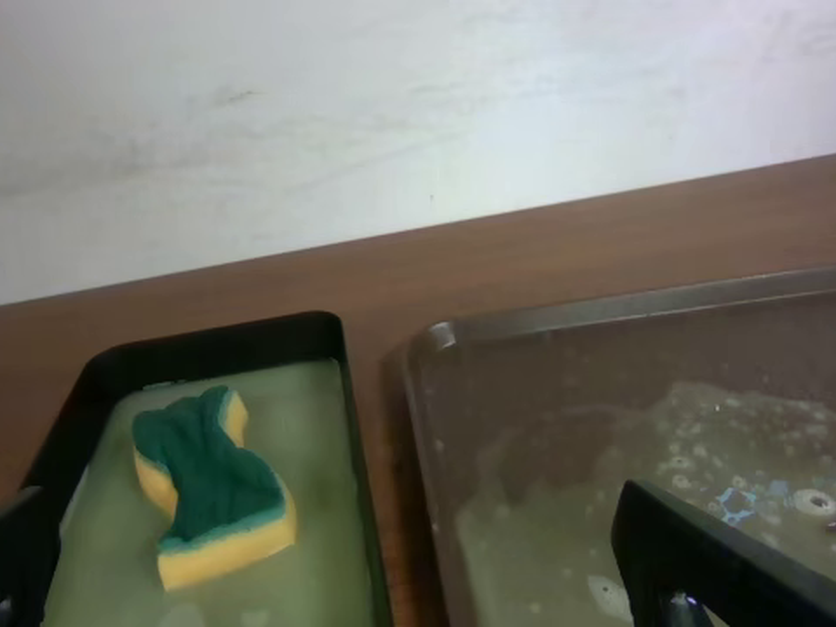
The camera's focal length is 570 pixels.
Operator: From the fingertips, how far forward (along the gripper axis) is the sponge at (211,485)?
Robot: 15.5 centimeters or so.
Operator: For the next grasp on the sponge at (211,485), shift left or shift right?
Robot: Left, judging by the image.
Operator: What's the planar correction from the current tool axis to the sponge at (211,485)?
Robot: Go 6.6 centimeters to the left and 13.7 centimeters down.
